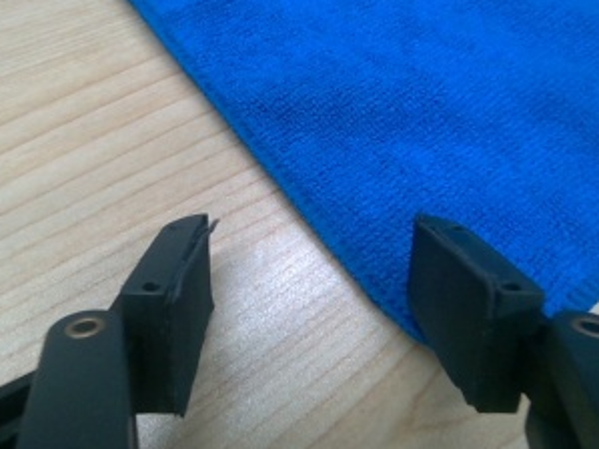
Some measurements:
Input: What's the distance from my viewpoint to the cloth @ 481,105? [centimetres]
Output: 14.2 cm
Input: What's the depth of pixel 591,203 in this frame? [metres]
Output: 0.132 m
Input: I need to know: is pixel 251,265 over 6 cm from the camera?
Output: Yep
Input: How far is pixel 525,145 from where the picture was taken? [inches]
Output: 5.4 in
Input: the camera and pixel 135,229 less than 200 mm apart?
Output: Yep
